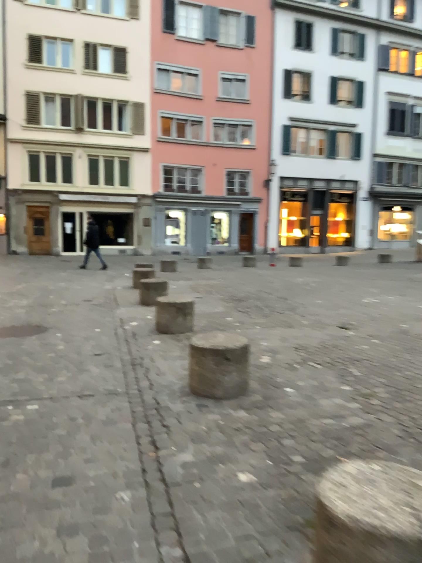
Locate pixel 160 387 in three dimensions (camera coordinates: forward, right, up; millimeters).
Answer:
(3941, -415, -934)

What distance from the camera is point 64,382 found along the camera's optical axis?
3955 millimetres

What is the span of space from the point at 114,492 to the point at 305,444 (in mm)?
1189

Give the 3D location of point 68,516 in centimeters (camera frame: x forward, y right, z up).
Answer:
(214, -64, -110)

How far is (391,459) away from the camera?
267 cm

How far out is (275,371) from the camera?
4.33 meters

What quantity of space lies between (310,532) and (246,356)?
172cm

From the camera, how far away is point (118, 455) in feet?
8.98

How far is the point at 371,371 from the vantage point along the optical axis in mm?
4258

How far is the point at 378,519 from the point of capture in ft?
4.76

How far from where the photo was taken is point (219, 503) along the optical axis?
2270mm

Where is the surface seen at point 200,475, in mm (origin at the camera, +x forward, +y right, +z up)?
(2527, -54, -1070)

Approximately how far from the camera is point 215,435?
3014 mm

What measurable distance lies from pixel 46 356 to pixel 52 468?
2292mm

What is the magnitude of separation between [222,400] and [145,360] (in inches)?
52.0

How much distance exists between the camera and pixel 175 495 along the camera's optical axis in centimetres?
234
